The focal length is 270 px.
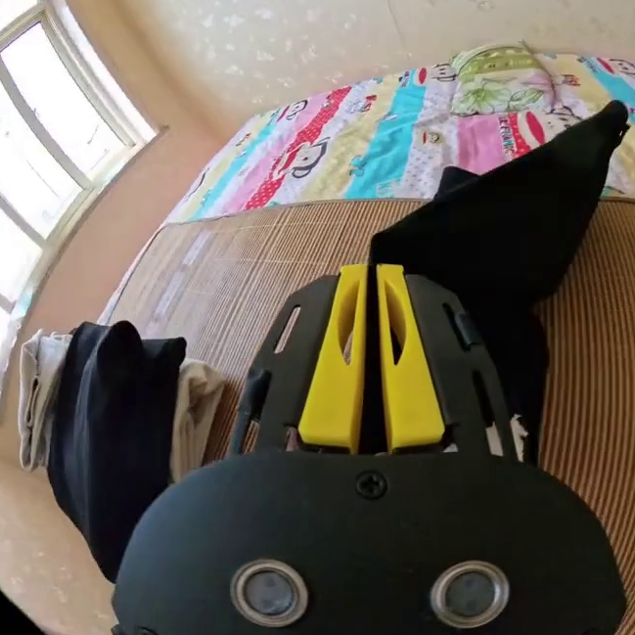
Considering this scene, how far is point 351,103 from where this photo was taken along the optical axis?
689 millimetres

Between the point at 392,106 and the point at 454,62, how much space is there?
0.277 meters

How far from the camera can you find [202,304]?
0.561 meters

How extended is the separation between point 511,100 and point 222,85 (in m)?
1.278

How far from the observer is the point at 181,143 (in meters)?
1.208

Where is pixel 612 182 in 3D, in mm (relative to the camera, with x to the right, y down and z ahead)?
(430, -185, 210)

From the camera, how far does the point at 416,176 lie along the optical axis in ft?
1.382

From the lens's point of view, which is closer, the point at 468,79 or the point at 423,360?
the point at 423,360

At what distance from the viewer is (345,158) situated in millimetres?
550

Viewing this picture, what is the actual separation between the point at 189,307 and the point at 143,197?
3.285 feet

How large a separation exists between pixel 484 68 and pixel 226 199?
81.1 centimetres

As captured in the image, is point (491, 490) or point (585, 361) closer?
point (491, 490)

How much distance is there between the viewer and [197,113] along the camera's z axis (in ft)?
3.914

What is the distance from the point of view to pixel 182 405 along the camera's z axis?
304 mm

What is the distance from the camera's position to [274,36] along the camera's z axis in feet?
2.314

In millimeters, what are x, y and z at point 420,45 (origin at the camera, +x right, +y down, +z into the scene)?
(292, -881, 558)

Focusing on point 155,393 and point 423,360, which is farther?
point 155,393

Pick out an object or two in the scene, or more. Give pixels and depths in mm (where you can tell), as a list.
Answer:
- colourful cartoon sheet (371, 137): 545 mm
- black pants (509, 235)
